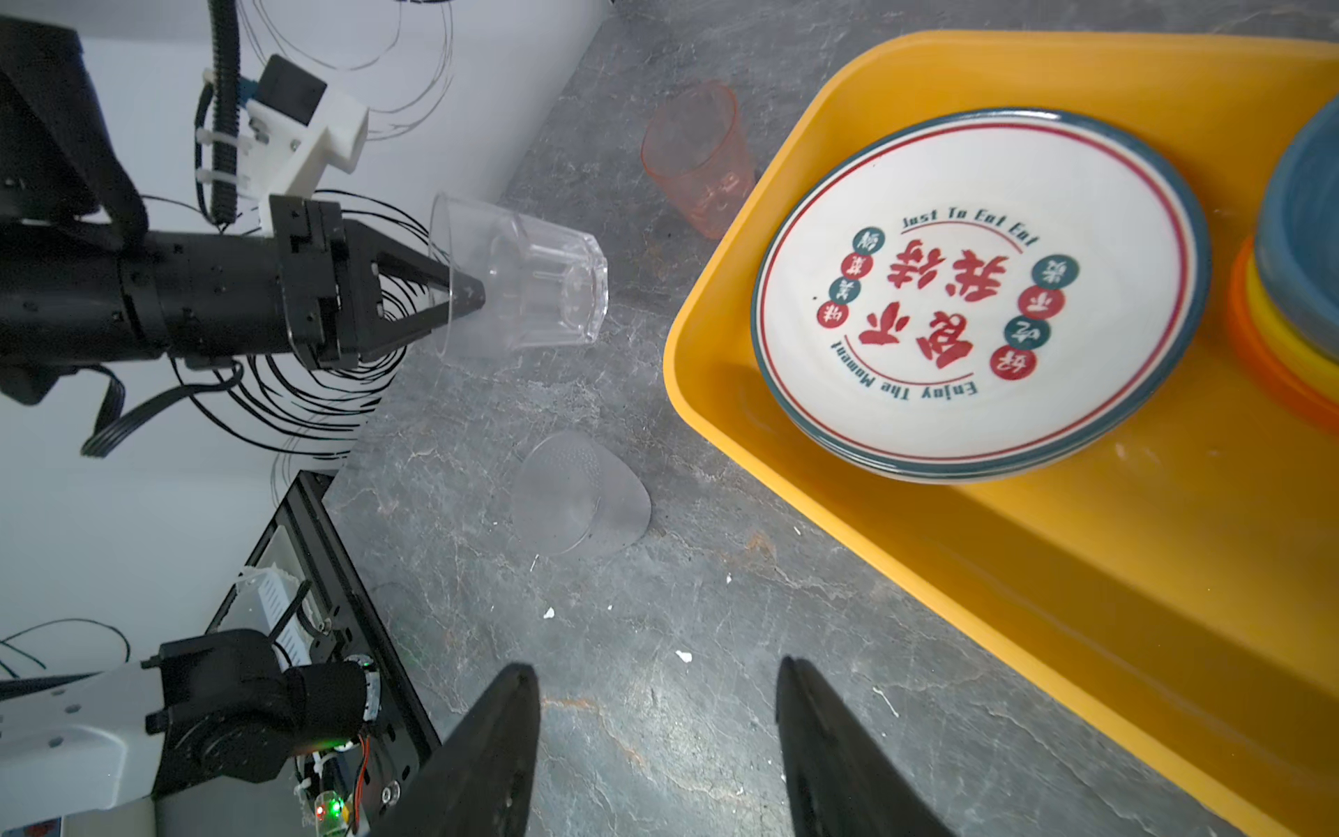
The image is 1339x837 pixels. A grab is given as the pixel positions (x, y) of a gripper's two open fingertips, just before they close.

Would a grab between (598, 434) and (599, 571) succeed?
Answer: Yes

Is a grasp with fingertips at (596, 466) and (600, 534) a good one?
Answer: No

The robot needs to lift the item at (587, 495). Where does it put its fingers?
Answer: [[565, 572], [604, 431]]

